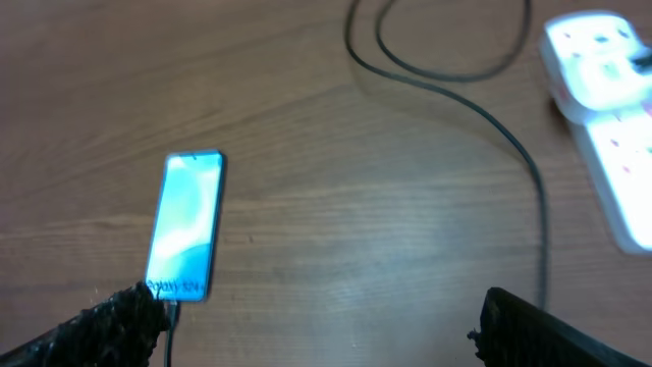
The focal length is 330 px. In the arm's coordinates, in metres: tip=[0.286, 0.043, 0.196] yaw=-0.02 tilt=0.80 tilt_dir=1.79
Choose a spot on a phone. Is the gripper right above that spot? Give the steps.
Phone: pixel (177, 276)
Going straight down, the gripper lands at: (380, 301)
Error right in the image ≈ -0.201 m
Error up in the image ≈ 0.022 m
Image right, in the arm's axes = (cos(yaw), sin(yaw)) = (cos(-0.02), sin(-0.02)) = (1.000, -0.020)
Image up, in the arm's axes = (-sin(yaw), cos(yaw)) = (0.020, 1.000)
Move = error right * image right + error up * image up = -0.201 * (1.000, -0.020) + 0.022 * (0.020, 1.000) = (-0.201, 0.026) m
New position = tip + move = (0.286, 0.043) + (-0.201, 0.026) = (0.085, 0.069) m
Distance to move = sqrt((-0.201)^2 + 0.026^2) = 0.203 m
Lined up (within 0.02 m)? 0.203 >= 0.02, so no
